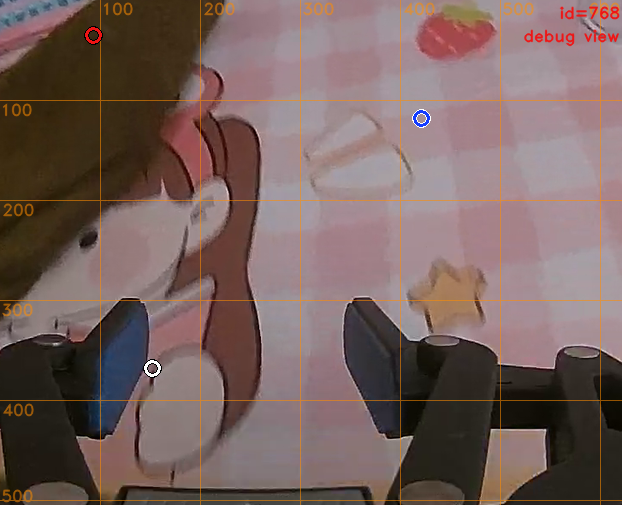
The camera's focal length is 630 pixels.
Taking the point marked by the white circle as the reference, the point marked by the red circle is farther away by 2.6 inches.
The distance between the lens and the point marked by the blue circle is 10.0 inches.
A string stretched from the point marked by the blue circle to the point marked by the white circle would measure 5.6 inches.
